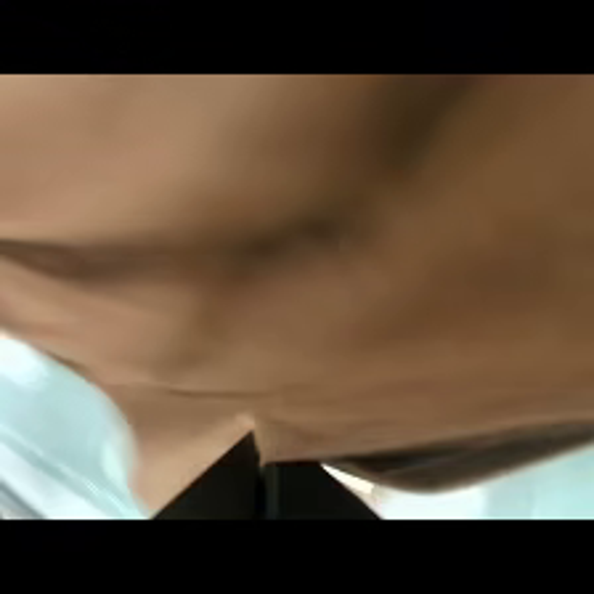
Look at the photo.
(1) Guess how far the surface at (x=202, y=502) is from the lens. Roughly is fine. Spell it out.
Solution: One hundred thirty-seven millimetres.
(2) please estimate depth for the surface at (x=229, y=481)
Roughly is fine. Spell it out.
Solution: One hundred fifty millimetres.
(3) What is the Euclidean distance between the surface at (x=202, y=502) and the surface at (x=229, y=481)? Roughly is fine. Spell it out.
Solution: Fourteen millimetres.
